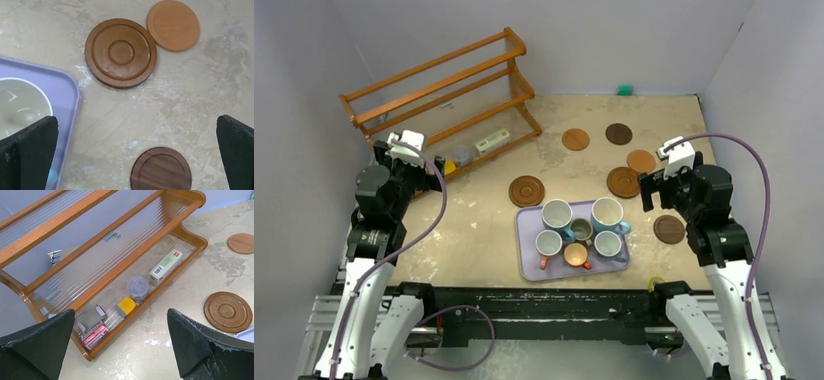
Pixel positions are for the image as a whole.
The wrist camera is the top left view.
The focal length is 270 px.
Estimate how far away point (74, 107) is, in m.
0.38
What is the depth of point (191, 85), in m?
0.43
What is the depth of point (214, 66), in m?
0.45
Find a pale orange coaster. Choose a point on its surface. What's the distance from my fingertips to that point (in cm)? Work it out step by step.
Where the fingertips would meet: pixel (136, 120), depth ≈ 15.0 cm
Pale orange coaster: pixel (173, 25), depth ≈ 44.0 cm
Ahead = object depth - fingertip depth = 44.0 - 15.0 = 29.0 cm
Right of the fingertips ≈ 5.8 cm
Down from the fingertips ≈ -12.4 cm
Total distance = √(ahead² + right² + down²) = √(29.0² + 5.8² + (-12.4)²) = 32.1 cm
